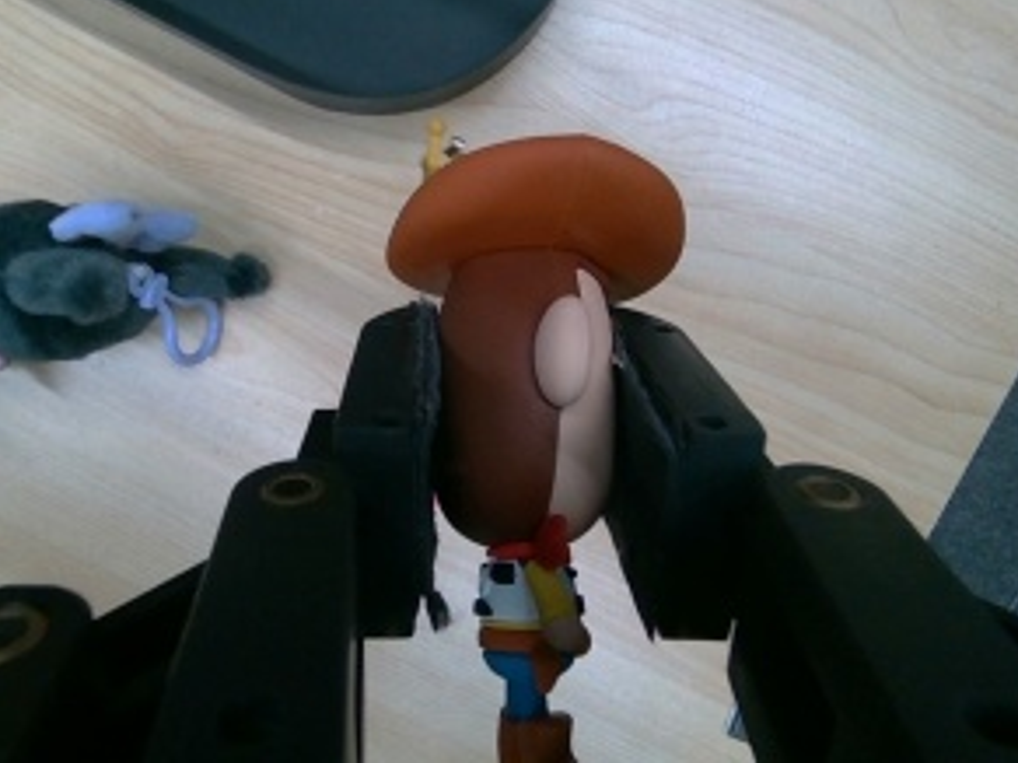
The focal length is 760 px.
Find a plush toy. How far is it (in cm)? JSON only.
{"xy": [40, 281], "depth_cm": 20.7}
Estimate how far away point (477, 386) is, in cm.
8.9
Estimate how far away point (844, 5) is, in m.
0.285
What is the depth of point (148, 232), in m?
0.250
